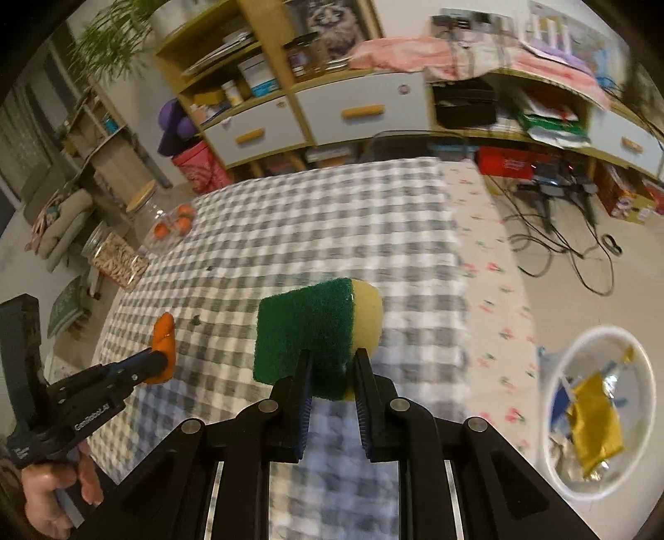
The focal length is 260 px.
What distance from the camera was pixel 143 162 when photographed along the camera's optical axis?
115.7cm

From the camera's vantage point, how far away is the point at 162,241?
0.422 m

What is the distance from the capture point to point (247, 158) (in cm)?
81.5

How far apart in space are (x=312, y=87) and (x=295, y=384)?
0.764 metres

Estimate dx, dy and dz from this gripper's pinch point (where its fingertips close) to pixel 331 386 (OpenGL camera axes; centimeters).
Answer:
(-0.2, -0.7, 1.6)

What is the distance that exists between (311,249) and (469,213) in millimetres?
203

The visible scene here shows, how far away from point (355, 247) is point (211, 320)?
0.204 meters

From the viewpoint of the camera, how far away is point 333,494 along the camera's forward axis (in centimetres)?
16.2

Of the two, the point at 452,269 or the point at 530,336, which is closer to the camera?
the point at 530,336

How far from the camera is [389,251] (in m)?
0.272

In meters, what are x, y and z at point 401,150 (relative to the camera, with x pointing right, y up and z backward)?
(0.176, 0.370, -0.580)

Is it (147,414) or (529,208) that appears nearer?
(147,414)

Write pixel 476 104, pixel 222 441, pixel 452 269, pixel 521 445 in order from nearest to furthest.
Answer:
pixel 222 441
pixel 521 445
pixel 452 269
pixel 476 104

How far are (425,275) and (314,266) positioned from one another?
0.125 meters

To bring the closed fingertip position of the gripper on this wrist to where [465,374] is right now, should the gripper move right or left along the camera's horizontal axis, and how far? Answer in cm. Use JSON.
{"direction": "right", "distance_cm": 10.8}

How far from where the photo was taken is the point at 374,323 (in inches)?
5.35

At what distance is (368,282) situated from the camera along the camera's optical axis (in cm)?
26.1

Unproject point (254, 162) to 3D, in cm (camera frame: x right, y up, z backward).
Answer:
(-30.5, 50.0, -86.4)

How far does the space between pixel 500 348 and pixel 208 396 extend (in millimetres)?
303

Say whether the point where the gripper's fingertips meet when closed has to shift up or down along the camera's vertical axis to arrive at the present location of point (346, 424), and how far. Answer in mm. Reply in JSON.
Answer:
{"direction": "down", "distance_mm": 74}

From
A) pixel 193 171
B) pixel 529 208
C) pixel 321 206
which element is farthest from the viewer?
pixel 193 171

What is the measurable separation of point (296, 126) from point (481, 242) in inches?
27.21

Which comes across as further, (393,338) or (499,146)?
(499,146)

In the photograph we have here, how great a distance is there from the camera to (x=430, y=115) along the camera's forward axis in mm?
548

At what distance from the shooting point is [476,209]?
0.274 metres

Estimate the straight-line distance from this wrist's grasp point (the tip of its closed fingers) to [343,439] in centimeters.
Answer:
10.3

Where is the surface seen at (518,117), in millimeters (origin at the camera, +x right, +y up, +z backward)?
(573, 540, -490)
